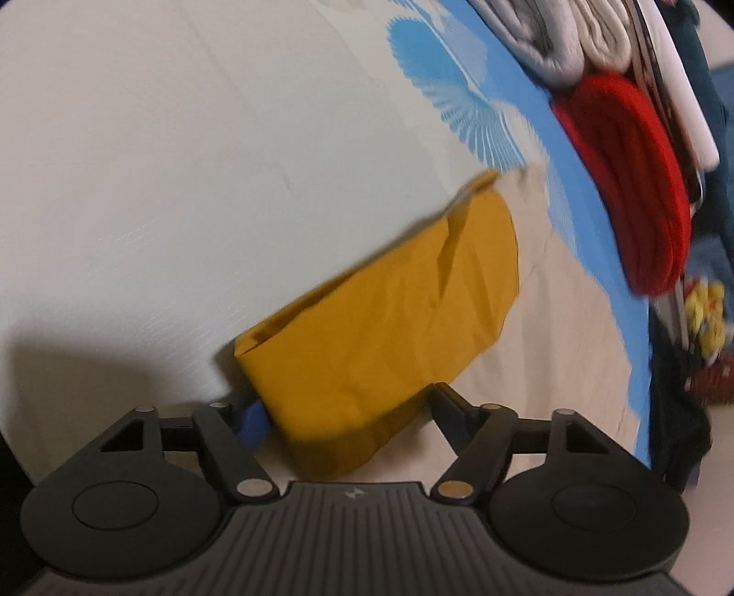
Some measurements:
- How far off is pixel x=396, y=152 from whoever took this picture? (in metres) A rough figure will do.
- 0.25 meters
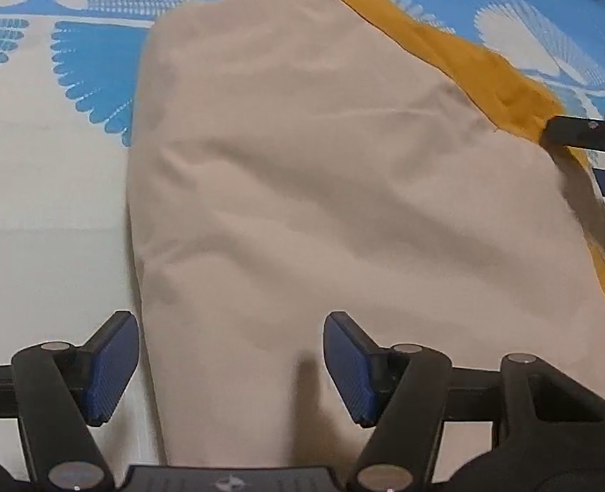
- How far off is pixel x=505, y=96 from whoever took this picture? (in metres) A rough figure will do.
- 0.30 meters
